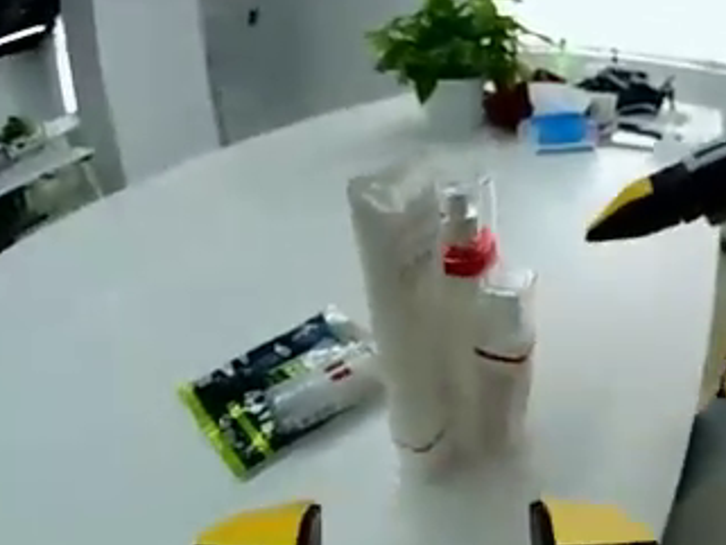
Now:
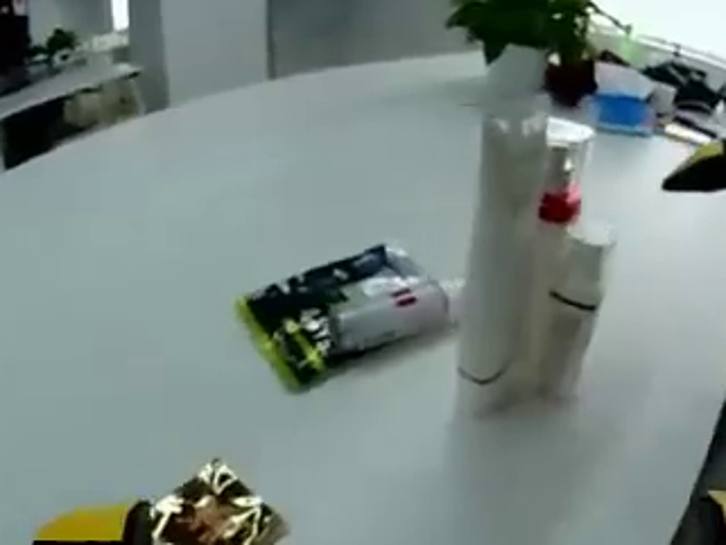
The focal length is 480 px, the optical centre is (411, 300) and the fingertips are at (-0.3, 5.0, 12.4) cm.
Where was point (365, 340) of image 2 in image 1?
[303, 419]
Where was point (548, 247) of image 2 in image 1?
[462, 304]
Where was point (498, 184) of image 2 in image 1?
[382, 256]
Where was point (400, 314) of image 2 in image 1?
[336, 388]
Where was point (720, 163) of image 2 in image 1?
[649, 204]
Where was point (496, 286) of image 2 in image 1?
[415, 352]
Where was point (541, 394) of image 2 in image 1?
[488, 453]
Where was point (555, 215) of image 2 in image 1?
[464, 270]
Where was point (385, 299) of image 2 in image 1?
[320, 374]
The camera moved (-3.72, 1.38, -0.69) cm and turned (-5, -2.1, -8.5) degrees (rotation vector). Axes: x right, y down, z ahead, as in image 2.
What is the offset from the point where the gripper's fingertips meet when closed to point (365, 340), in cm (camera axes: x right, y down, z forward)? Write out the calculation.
Same point in image 1: (303, 419)
Lens distortion: too large to triangulate
Depth ≈ 32.3 cm
Right of the camera = (x - centre x) * depth / focal length = (365 - 411) * 32.3 / 480 = -3.1 cm
Down from the camera = (y - centre y) * depth / focal length = (340 - 300) * 32.3 / 480 = 2.7 cm
From the fingertips = (right, down, depth) - fingertips = (-3.1, 2.7, 32.3) - (-0.3, 5.0, 12.4) = (-2.8, -2.3, 19.9) cm
Would closing now pinch that exact spot? no
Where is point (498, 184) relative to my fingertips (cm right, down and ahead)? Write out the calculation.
Same point in image 1: (382, 256)
Lens distortion: small
Without the rotation = (382, 256) rotated by (5, 2.1, 8.5) degrees = (409, 211)
Disparity in x = 409 - 498 = -89 px
Pixels from centre = 409 - 411 = -2 px
Depth = (focal length * move right - pixels from centre * move ahead) / disparity = (480 * (-3.72) - (-2) * (-0.69)) / (-89) = (-1785.6 - 1.38) / (-89) = -1786.98 / (-89) = 20.1 cm
Right of the camera ≈ 3.8 cm
Down from the camera ≈ -5.0 cm
From the fingertips = (right, down, depth) - fingertips = (3.8, -5.0, 20.1) - (-0.3, 5.0, 12.4) = (4.1, -10.0, 7.7) cm
Would closing now pinch that exact spot? no
